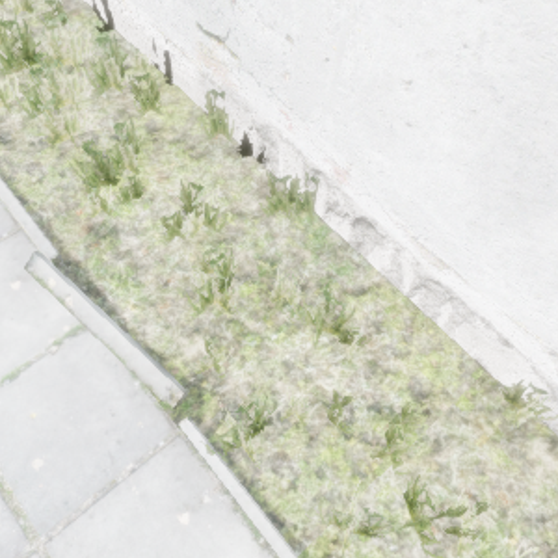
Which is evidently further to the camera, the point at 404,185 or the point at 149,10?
the point at 149,10

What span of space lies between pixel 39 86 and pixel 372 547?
416 cm

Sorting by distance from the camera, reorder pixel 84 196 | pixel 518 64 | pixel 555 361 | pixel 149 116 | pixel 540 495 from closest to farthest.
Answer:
1. pixel 518 64
2. pixel 555 361
3. pixel 540 495
4. pixel 84 196
5. pixel 149 116

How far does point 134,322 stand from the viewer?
4104 millimetres

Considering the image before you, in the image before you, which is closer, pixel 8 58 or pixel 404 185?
pixel 404 185

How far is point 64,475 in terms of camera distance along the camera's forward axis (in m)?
3.61

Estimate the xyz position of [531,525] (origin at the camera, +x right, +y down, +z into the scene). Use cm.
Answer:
(146, 143, 364)

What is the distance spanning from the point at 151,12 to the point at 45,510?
3.78 m

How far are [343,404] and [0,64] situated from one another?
4.27 m

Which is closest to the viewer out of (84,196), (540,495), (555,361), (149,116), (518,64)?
(518,64)

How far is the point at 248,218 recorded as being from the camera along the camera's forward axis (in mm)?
4571

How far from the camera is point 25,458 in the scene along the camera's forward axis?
364cm

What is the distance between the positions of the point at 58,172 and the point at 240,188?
1479 millimetres

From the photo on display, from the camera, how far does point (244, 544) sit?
138 inches

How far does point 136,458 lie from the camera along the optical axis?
3.68m

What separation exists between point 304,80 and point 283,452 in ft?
7.65

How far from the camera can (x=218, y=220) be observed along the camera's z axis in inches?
179

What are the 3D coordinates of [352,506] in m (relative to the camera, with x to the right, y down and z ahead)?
(0.41, 1.29, 3.50)

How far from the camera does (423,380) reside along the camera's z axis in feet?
13.2

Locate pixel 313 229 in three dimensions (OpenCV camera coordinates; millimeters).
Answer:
(251, -390, 4553)

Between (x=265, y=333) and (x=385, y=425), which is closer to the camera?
(x=385, y=425)

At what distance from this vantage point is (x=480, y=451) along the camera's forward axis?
12.6 ft

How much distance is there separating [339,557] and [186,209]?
2541 mm
